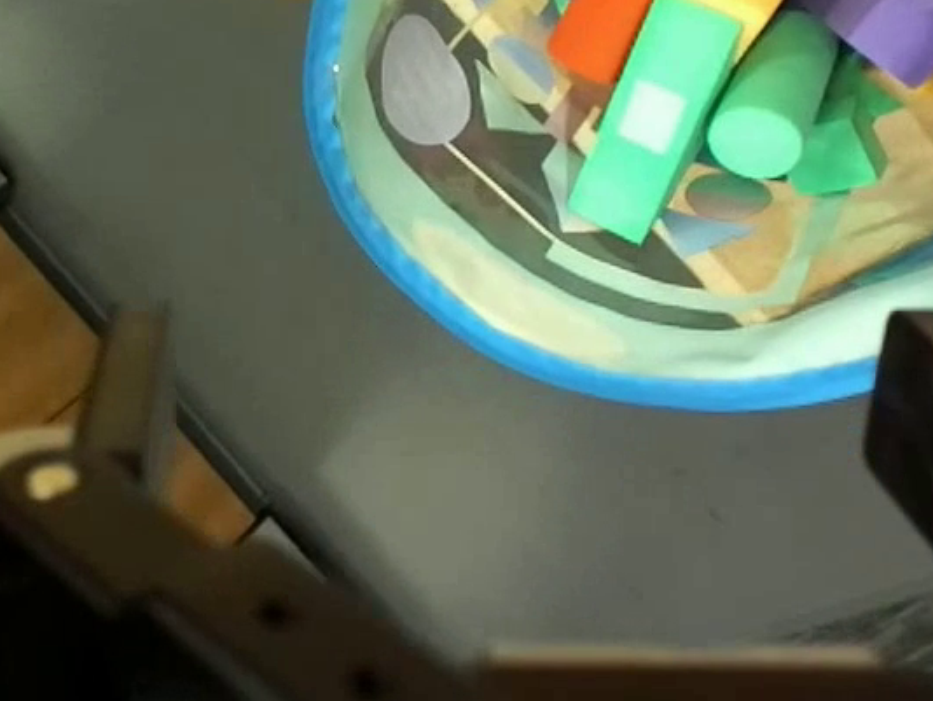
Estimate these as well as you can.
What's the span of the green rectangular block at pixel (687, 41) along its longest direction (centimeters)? About 10.5 centimeters.
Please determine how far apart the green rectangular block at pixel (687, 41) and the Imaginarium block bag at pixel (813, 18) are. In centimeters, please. About 6.6 centimeters.
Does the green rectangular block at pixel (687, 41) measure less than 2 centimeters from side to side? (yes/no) No.
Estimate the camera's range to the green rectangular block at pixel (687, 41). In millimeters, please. About 531 millimeters.
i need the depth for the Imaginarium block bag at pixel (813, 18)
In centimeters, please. About 55.3 centimeters.
